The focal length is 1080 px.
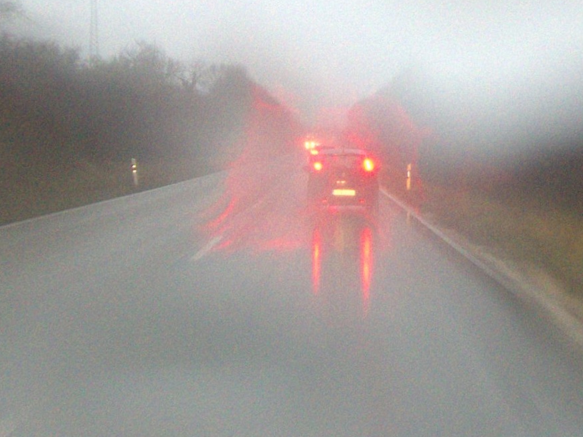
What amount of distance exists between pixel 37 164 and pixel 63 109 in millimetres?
4052

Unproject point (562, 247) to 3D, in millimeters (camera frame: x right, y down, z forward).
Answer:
(4091, 430, 16167)

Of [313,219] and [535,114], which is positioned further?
[535,114]

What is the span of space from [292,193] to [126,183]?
1375 centimetres

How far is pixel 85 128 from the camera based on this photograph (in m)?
46.2

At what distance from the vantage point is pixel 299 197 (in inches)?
943

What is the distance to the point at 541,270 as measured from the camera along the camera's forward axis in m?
14.0

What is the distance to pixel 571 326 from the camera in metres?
9.62

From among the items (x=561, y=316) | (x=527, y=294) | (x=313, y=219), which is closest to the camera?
(x=561, y=316)

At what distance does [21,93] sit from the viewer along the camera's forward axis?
121 feet

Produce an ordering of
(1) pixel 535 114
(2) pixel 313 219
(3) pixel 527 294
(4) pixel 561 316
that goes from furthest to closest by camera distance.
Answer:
(1) pixel 535 114 → (2) pixel 313 219 → (3) pixel 527 294 → (4) pixel 561 316

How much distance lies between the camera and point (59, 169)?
38696 mm

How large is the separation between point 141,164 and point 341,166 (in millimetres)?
14026

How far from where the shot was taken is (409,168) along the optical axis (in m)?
36.6

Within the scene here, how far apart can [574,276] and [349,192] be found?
37.4 ft

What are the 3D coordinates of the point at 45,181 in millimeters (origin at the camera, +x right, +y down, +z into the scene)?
(-7953, -1183, 35527)

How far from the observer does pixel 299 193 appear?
23969mm

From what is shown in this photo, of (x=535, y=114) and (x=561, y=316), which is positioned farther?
(x=535, y=114)

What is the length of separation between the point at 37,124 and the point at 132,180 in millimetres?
3941

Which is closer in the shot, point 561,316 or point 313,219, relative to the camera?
point 561,316

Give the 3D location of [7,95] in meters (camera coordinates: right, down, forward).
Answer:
(-9.43, -3.91, 36.26)

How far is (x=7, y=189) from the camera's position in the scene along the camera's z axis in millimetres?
31653

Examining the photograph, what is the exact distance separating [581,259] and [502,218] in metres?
7.38
